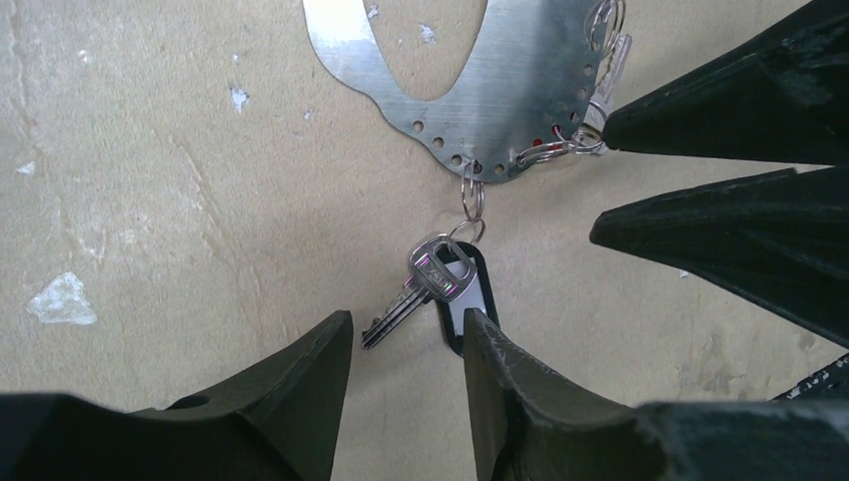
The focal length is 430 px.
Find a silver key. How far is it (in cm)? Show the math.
Pixel: (432, 283)
Edge pixels: (362, 346), (459, 249)
Apparent size = √((459 - 362)² + (346 - 249)²) = 137 px
True size ≈ 5.3 cm
Depth = focal length × true size / apparent size = 430 × 5.3 / 137 = 16.6 cm
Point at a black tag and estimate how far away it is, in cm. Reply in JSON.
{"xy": [452, 313], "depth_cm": 17.3}
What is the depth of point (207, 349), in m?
0.148
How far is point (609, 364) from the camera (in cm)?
20.4
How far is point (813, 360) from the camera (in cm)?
25.0
